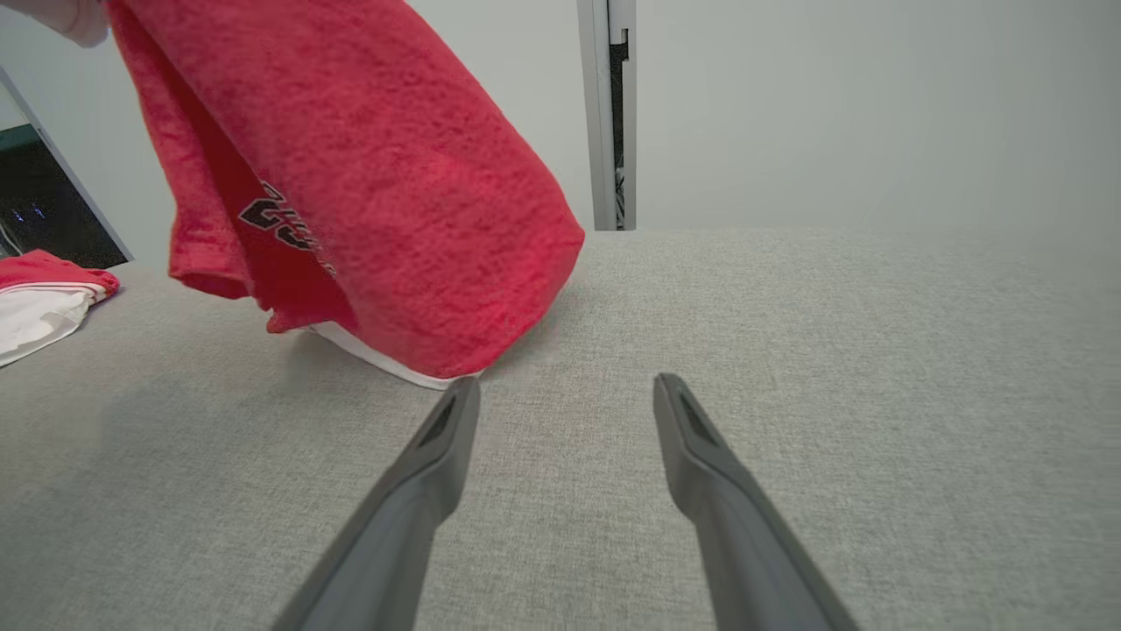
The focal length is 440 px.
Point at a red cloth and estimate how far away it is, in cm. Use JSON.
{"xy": [313, 97], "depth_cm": 15.5}
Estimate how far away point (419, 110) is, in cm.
17.5
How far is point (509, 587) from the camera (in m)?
0.141
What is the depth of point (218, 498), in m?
0.181
